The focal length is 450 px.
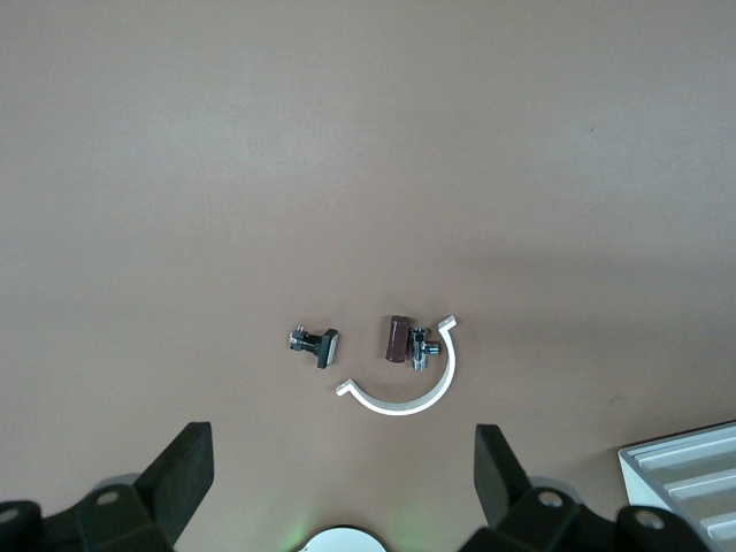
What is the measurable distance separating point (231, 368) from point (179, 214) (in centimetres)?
23.3

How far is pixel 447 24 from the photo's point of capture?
0.56 metres

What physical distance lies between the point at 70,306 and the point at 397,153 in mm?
519

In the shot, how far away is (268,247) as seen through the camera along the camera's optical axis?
61.9cm

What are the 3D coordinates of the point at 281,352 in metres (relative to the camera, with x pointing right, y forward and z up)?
(-0.132, 0.649, -0.104)

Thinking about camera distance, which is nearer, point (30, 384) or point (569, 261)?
point (569, 261)

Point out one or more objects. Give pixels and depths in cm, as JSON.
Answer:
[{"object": "white clamp", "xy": [399, 408], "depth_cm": 65.0}]

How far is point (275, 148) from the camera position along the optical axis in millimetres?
592

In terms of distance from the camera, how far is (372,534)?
27.75 inches

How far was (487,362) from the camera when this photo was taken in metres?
0.64

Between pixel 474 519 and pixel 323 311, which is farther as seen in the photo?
pixel 474 519

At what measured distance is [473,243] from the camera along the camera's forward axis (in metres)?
0.61

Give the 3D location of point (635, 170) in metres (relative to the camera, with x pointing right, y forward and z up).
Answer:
(0.348, 0.584, 0.146)

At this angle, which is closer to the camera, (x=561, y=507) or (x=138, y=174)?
(x=561, y=507)

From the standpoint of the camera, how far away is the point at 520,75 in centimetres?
56.5

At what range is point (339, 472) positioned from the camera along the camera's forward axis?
0.69 m

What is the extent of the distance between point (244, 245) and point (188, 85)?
220 millimetres

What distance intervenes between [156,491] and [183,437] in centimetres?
2.4
